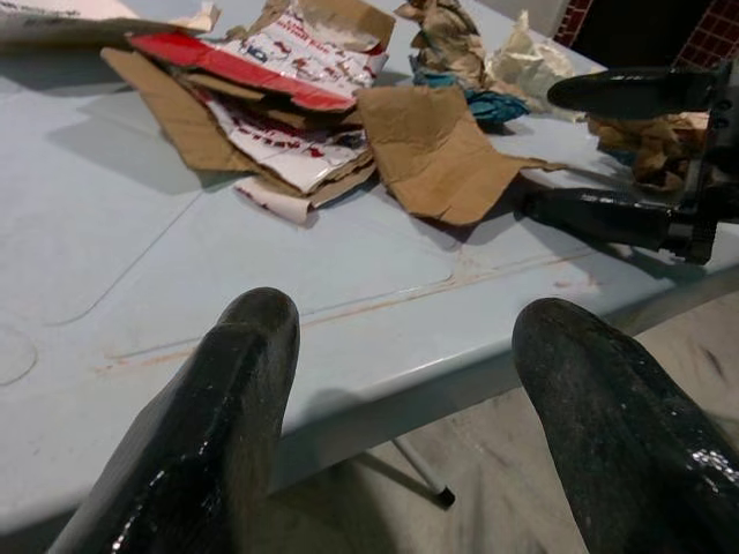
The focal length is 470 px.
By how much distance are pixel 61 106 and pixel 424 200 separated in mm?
176

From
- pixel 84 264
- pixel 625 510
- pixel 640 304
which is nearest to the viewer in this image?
pixel 625 510

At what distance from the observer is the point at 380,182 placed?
0.229 metres

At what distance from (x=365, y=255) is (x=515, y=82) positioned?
0.248m

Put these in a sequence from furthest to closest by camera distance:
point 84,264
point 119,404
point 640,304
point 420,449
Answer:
point 420,449
point 640,304
point 84,264
point 119,404

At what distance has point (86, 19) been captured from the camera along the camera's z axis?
0.698 feet

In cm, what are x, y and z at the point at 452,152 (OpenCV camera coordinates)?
(4.5, -7.1, 26.8)

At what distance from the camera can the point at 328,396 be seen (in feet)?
0.439

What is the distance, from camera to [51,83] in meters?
0.230

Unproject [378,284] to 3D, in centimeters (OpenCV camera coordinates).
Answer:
(0.1, 0.3, 17.4)

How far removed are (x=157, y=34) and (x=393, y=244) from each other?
6.53 inches

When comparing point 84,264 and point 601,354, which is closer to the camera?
point 601,354

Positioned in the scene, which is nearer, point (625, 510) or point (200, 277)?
point (625, 510)

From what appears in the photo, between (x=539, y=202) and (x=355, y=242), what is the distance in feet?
0.334

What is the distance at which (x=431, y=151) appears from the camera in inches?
10.17

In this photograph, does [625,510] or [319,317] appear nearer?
[625,510]

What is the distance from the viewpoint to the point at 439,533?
825 millimetres

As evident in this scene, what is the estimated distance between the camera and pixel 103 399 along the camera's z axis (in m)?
0.118

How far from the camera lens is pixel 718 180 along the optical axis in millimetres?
190

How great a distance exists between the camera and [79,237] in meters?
0.158

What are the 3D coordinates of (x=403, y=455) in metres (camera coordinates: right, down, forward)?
(0.052, 0.325, 0.837)

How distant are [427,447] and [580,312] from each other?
35.48 inches
